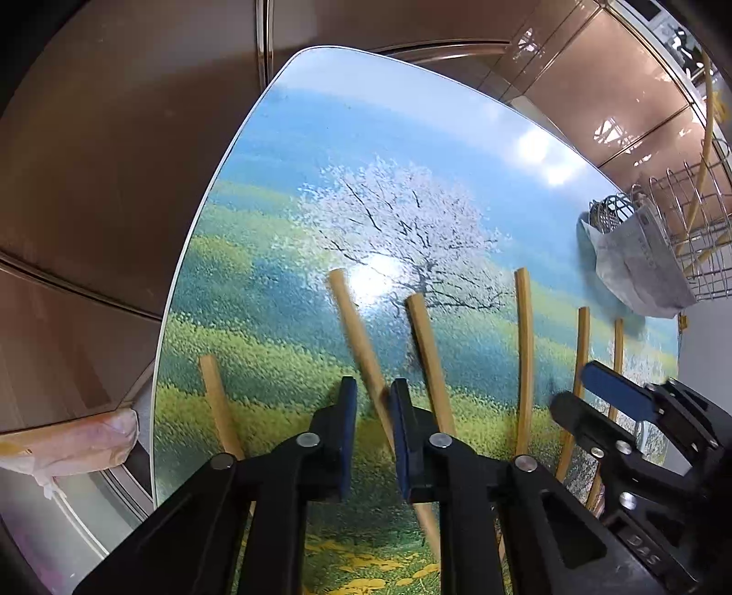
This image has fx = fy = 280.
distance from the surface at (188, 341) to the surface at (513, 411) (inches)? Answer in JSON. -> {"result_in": 7.5}
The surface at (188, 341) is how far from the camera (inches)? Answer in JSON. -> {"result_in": 4.7}
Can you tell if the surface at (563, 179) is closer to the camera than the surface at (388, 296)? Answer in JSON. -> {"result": false}
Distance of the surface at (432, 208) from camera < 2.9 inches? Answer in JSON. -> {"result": false}
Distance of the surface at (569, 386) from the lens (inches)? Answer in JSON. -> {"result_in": 6.6}
